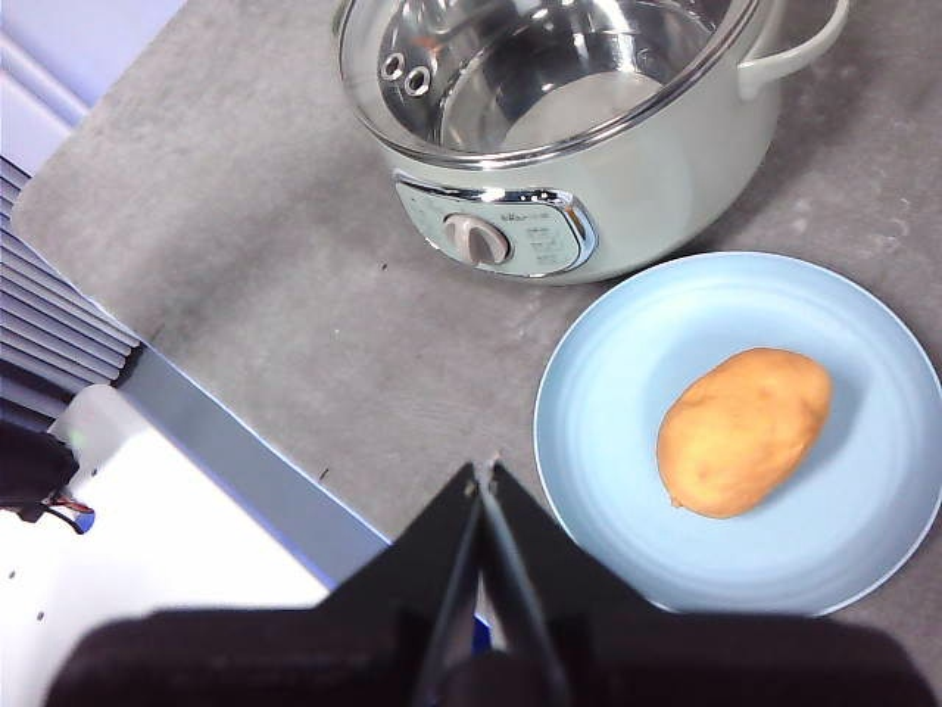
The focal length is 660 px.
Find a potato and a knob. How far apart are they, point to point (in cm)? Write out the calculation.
Potato: at (744, 426), depth ~ 30.4 cm
Knob: at (479, 242), depth ~ 36.9 cm
Gap across the image ~ 15.4 cm
Depth gap = 36.9 - 30.4 = 6.5 cm
Straight-line distance = sqrt(gap across the image**2 + depth gap**2) = sqrt(15.4**2 + 6.5**2) = 16.7 cm
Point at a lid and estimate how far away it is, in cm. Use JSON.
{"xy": [473, 84], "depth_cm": 47.1}
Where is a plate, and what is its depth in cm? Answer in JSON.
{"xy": [848, 519], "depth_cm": 32.5}
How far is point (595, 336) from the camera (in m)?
0.400
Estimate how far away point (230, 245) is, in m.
0.563
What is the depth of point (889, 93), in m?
0.412
